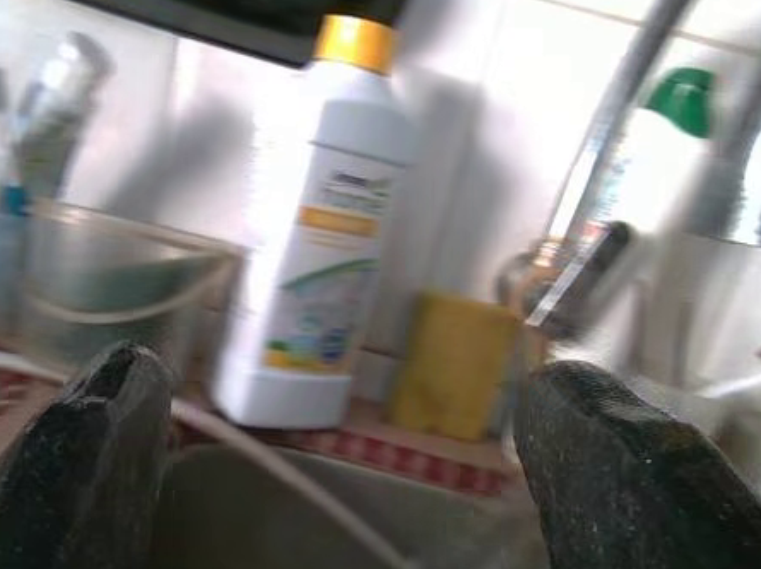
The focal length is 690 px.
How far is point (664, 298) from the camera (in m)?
0.387
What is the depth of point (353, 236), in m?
0.373
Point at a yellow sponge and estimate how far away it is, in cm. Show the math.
Position in the image: (462, 337)
Opposite edges: (436, 431), (472, 300)
Size in the image = sqrt((472 - 436)^2 + (431 - 300)^2) = 136 px
Real size: about 8.9 cm
Distance = focal length * real size / size in the image = 690 * 8.9 / 136 = 45.2 cm
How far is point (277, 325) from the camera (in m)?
0.377
